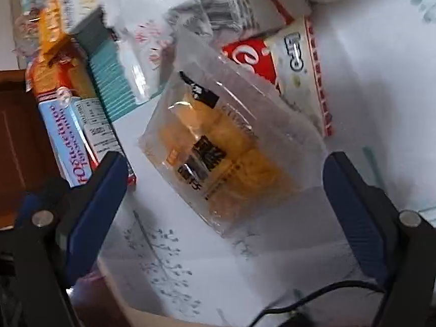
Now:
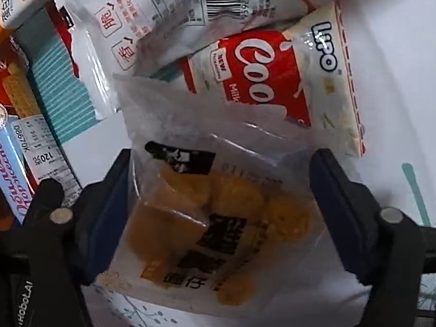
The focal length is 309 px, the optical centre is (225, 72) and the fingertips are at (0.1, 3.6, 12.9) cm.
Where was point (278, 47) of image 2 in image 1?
[261, 52]
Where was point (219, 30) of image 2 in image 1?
[221, 39]
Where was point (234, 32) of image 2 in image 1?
[233, 40]
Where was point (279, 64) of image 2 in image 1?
[261, 64]
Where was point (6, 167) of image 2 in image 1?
[69, 136]
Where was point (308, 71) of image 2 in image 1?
[281, 70]
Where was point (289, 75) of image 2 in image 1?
[268, 73]
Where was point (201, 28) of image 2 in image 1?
[208, 39]
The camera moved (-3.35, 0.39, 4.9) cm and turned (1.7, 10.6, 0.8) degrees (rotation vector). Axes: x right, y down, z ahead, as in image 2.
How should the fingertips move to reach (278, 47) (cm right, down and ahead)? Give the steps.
In image 1: (261, 52)
Lens distortion: small
Corrected for the turn = (261, 52) rotated by (-1.7, -10.6, -0.8) degrees = (203, 61)
Disparity in x = 203 - 278 = -75 px
Pixels from centre = 203 - 225 = -22 px
Depth = (focal length * move right - pixels from centre * move ahead) / disparity = (309 * (-3.35) - (-22) * 4.9) / (-75) = (-1035.15 - (-107.8)) / (-75) = -927.35 / (-75) = 12.4 cm
Right of the camera = (x - centre x) * depth / focal length = (278 - 225) * 12.4 / 309 = 2.1 cm
Down from the camera = (y - centre y) * depth / focal length = (47 - 72) * 12.4 / 309 = -1.0 cm
From the fingertips = (right, down, depth) - fingertips = (2.1, -1.0, 12.4) - (0.1, 3.6, 12.9) = (2.0, -4.6, -0.5) cm
Between the fingers? no
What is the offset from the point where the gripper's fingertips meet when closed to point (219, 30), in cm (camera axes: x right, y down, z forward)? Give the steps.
In image 1: (221, 39)
Lens distortion: small
Corrected for the turn = (221, 39) rotated by (-1.7, -10.6, -0.8) degrees = (163, 48)
Disparity in x = 163 - 219 = -56 px
Pixels from centre = 163 - 225 = -62 px
Depth = (focal length * move right - pixels from centre * move ahead) / disparity = (309 * (-3.35) - (-62) * 4.9) / (-56) = (-1035.15 - (-303.8)) / (-56) = -731.35 / (-56) = 13.1 cm
Right of the camera = (x - centre x) * depth / focal length = (219 - 225) * 13.1 / 309 = -0.3 cm
Down from the camera = (y - centre y) * depth / focal length = (30 - 72) * 13.1 / 309 = -1.8 cm
From the fingertips = (right, down, depth) - fingertips = (-0.3, -1.8, 13.1) - (0.1, 3.6, 12.9) = (-0.4, -5.4, 0.2) cm
Between the fingers? no
